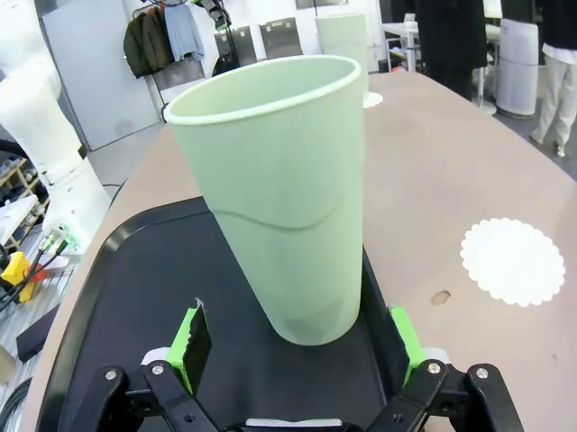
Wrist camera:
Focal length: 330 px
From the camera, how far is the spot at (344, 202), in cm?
Approximately 13.4 cm.
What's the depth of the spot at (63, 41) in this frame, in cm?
Approximately 271.2 cm.
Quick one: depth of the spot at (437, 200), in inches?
Approximately 11.7 in.
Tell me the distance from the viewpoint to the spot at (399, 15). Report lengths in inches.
Approximately 125.6 in.
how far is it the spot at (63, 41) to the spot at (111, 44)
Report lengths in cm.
Approximately 64.7 cm.
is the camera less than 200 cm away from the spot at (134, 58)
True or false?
False.
